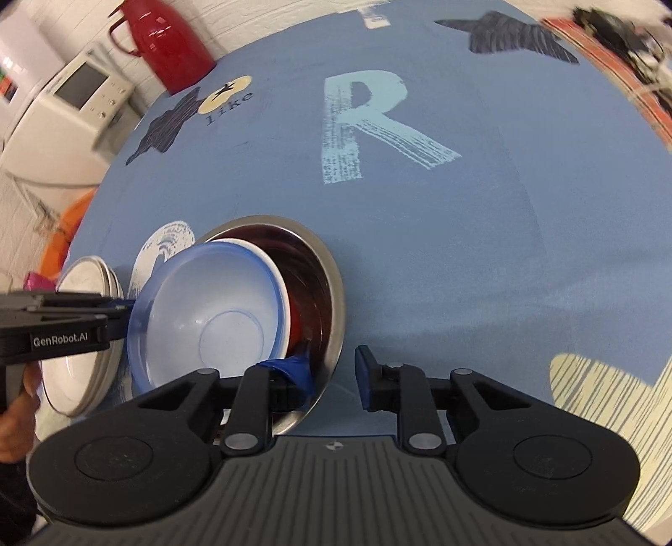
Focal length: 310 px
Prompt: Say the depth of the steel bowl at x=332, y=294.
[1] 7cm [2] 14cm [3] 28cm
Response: 2

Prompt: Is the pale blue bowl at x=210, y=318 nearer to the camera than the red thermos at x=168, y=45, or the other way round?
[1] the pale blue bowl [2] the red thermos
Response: 1

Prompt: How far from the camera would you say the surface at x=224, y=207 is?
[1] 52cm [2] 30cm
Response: 2

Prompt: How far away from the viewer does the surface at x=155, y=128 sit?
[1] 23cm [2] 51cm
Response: 2

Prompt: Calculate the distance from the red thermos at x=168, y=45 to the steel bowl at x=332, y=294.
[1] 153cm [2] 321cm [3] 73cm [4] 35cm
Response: 3

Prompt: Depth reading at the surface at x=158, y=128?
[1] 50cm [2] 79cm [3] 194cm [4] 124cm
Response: 1

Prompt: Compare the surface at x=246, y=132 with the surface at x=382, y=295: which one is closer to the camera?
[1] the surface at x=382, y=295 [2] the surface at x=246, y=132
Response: 1

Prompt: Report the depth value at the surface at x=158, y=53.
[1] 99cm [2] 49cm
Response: 2

